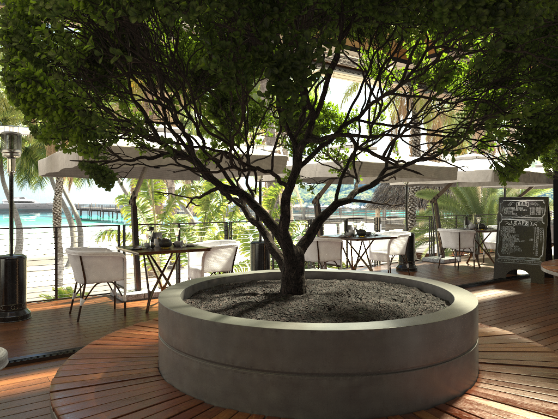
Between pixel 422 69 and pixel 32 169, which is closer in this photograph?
pixel 422 69

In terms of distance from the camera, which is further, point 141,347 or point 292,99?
point 141,347

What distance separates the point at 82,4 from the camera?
1.34 metres

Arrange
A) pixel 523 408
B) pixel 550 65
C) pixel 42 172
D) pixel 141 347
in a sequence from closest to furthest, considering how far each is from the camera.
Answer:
pixel 523 408 → pixel 550 65 → pixel 141 347 → pixel 42 172

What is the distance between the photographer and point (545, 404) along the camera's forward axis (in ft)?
6.20

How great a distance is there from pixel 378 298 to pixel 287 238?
549 millimetres

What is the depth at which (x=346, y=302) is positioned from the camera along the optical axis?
89.8 inches

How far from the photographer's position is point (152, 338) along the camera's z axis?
2.82 m

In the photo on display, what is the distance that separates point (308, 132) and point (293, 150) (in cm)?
27

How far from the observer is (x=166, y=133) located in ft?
19.1

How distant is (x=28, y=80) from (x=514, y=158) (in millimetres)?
1812

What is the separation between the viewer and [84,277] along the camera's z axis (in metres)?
5.36

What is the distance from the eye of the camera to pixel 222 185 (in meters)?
2.54

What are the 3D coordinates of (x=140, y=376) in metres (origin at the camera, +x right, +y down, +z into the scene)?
(-0.63, 0.80, 2.20)

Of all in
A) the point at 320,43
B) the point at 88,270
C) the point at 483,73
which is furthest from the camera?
the point at 88,270

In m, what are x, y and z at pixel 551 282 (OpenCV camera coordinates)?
(4.41, 1.33, 7.81)

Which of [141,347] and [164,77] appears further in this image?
[141,347]

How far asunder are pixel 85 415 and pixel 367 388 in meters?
1.05

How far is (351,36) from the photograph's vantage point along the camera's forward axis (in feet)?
9.46

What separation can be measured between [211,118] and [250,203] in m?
1.27

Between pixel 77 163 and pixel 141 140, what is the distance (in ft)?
5.56

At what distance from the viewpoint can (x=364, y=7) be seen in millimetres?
1531

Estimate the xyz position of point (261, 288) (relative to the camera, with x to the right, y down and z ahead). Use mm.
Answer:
(-96, 494, 2716)
